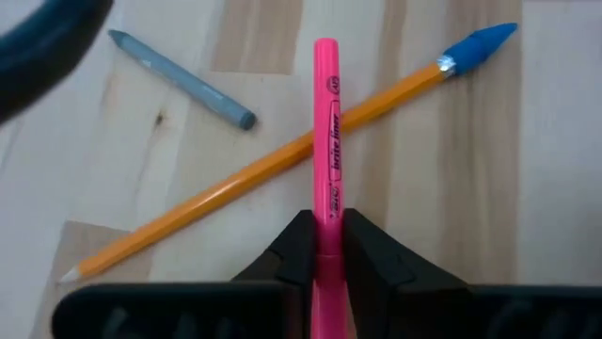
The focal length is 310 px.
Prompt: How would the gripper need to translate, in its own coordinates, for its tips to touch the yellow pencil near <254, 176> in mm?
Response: Left 27 mm, up 17 mm, forward 6 mm.

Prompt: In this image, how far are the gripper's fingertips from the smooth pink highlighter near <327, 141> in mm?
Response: Approx. 32 mm.

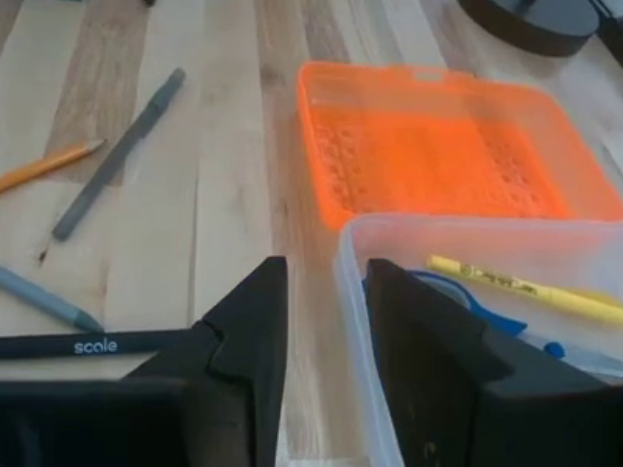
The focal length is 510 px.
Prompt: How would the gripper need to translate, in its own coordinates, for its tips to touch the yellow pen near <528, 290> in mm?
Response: Right 136 mm, down 104 mm, forward 163 mm.

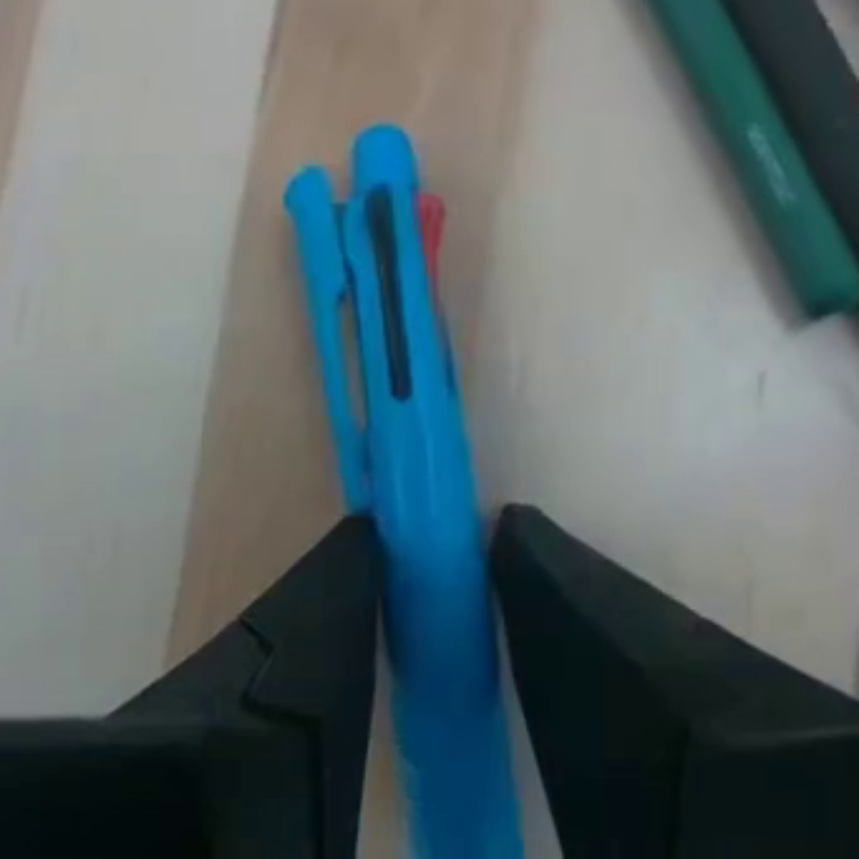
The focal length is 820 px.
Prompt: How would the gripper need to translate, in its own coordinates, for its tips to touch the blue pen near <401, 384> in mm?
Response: Left 6 mm, up 25 mm, back 4 mm.

